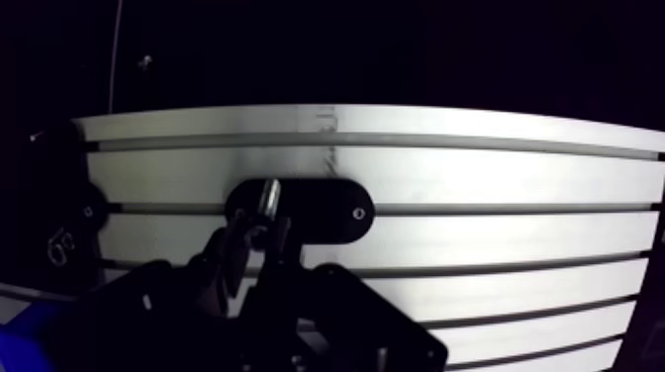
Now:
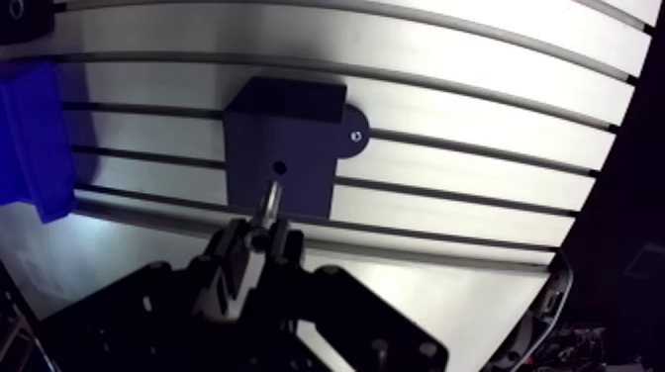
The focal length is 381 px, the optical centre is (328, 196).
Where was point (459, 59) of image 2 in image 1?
[512, 295]
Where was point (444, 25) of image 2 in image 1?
[498, 269]
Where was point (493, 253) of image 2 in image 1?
out of view
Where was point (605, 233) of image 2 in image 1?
hidden
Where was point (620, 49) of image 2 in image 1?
[636, 235]
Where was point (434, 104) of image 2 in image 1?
[492, 335]
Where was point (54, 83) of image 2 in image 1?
hidden
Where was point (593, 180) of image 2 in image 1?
[620, 341]
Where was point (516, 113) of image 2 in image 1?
[557, 320]
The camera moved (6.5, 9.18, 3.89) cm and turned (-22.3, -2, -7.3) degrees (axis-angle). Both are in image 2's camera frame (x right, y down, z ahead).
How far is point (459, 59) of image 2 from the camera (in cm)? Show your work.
In image 1: (512, 295)
Lens distortion: too large to triangulate
Estimated depth ~ 26.0 cm
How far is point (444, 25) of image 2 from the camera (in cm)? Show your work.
In image 1: (498, 269)
Lens distortion: too large to triangulate
Estimated depth ~ 25.2 cm
